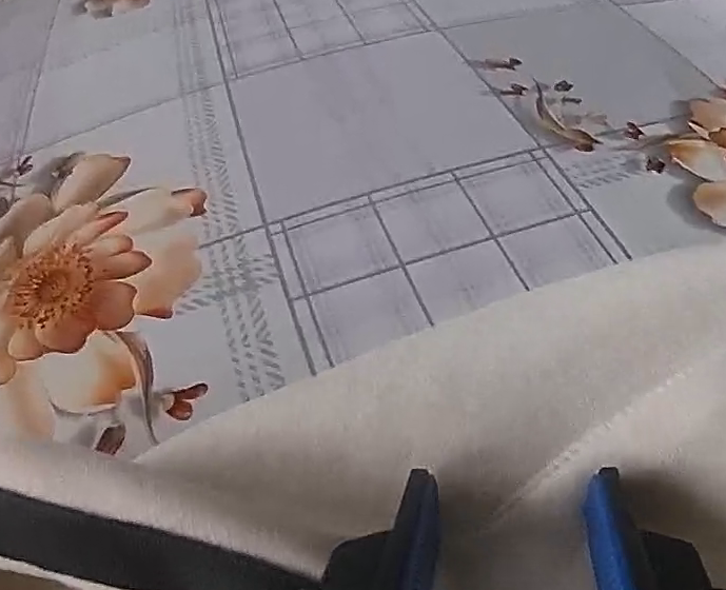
Query: The point located at (x=339, y=82) is how far from the camera? Report lengths in cm.
Result: Roughly 26.1 centimetres.
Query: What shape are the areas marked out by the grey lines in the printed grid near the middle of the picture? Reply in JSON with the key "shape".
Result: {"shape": "four-sided, roughly square"}
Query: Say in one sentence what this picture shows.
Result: A gripper with two blue-and-black fingers is over a plain cream cloth that partly covers a surface printed with flowers and checks.
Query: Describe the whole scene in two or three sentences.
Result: A pale surface printed with large orange and cream flowers, grey lines and checks fills the upper part of the view. A soft cream cloth with a dark band at the lower left lies across the near part of it. Two gripper fingers, black with blue inner faces, reach in from the bottom edge.
